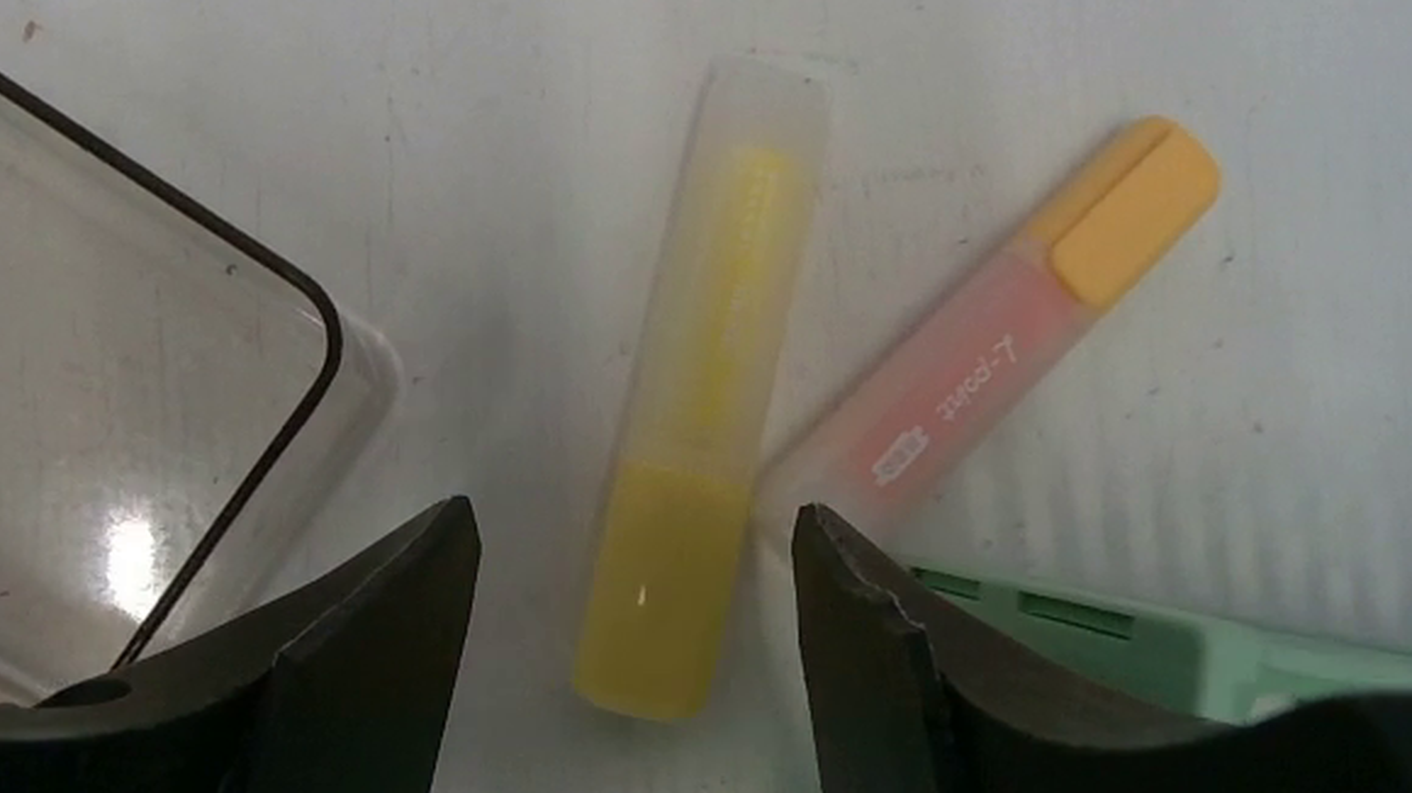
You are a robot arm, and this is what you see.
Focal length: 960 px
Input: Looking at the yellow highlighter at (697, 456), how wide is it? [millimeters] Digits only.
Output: 26
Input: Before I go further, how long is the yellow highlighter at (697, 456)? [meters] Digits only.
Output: 0.122
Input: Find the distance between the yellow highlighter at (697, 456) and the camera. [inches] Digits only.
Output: 6.7
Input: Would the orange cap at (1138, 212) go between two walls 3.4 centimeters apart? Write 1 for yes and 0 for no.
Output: 1
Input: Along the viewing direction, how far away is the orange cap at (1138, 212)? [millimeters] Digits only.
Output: 183
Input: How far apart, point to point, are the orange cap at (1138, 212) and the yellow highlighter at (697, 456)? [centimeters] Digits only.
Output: 9.8
